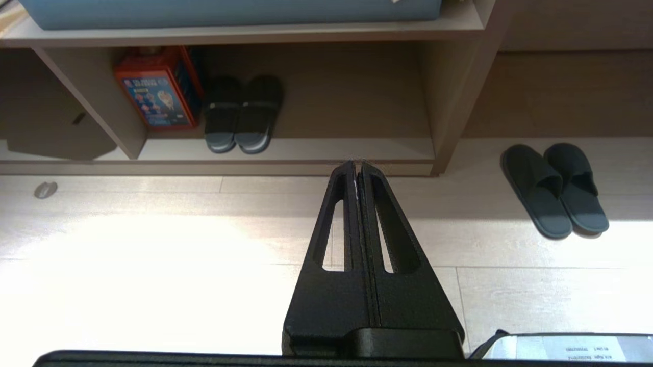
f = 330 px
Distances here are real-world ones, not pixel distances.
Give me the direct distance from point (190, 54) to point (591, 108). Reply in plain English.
Roughly 1172 millimetres in a straight line.

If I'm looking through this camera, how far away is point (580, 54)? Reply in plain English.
Maybe 1120 millimetres.

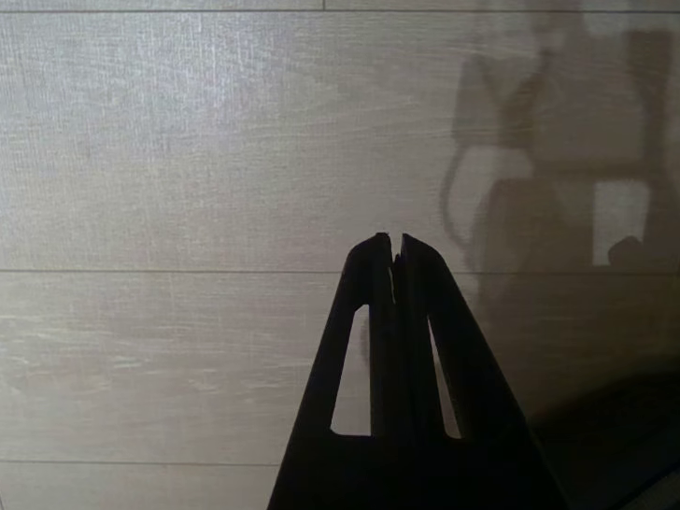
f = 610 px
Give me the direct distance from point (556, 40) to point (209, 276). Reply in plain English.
Roughly 313 millimetres in a straight line.

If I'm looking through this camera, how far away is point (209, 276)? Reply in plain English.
Maybe 498 millimetres.

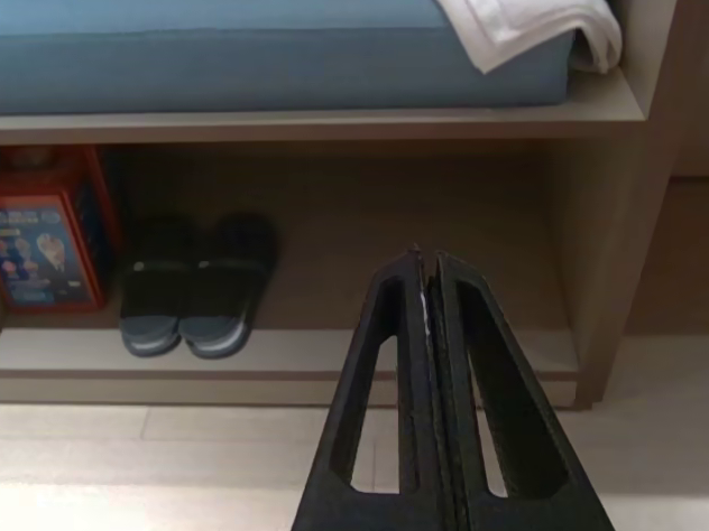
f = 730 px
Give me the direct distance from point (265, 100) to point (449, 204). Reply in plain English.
Roughly 505 millimetres in a straight line.

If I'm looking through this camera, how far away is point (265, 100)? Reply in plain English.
Maybe 717 millimetres.

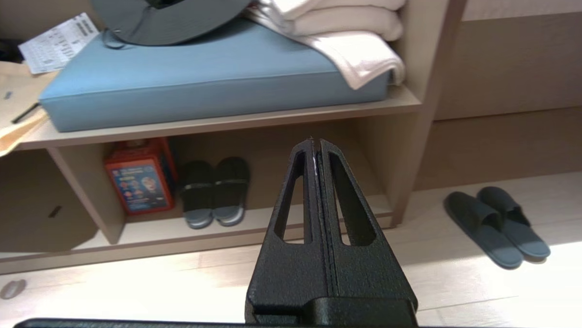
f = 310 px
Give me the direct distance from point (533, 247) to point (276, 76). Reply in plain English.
Roughly 838 millimetres in a straight line.

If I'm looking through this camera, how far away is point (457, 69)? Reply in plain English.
Maybe 1215 millimetres.

